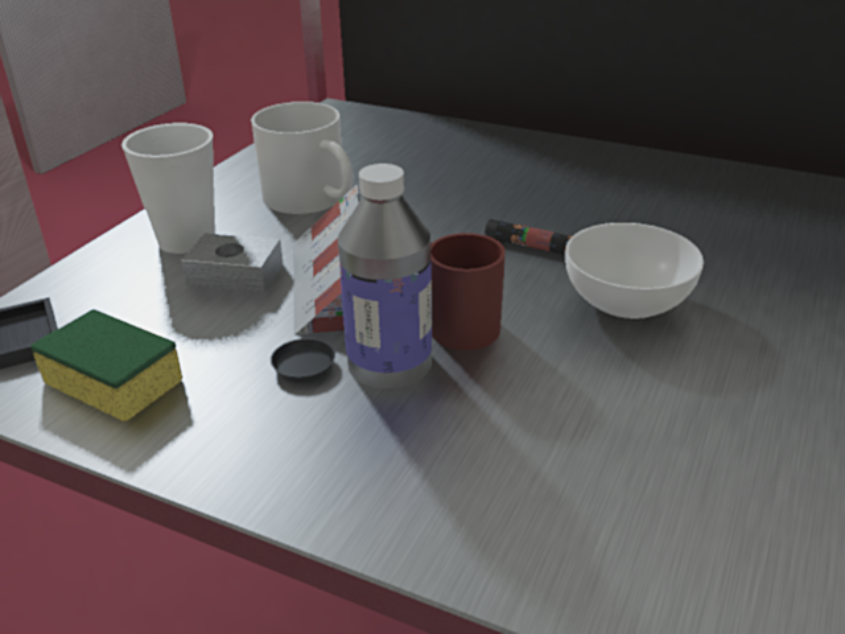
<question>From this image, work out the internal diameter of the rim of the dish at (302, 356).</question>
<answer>about 4.8 cm</answer>
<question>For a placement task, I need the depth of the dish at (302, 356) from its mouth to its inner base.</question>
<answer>about 0.7 cm</answer>
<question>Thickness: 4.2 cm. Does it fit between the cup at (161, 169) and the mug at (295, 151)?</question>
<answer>yep</answer>
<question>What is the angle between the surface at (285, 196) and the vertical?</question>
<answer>about 0 deg</answer>
